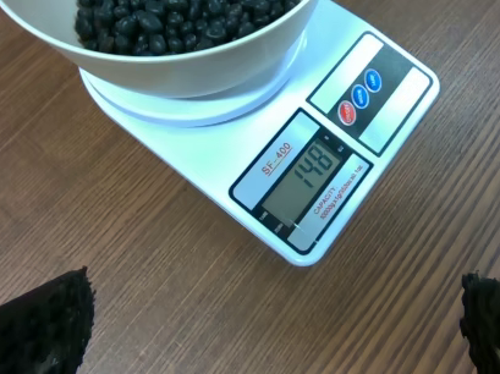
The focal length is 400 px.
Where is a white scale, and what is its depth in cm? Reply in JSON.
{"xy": [283, 143], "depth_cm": 23.0}
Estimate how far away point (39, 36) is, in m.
0.153
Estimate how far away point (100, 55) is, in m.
0.150
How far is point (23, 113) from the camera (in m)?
0.256
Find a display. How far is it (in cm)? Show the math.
Position in the image: (307, 176)
Opposite edges: (275, 216), (329, 148)
Apparent span = sqrt((329 - 275)^2 + (216 - 148)^2) = 87 px
True span ≈ 5.1 cm
Distance from the camera = focal length * true span / apparent span = 400 * 5.1 / 87 = 23.4 cm
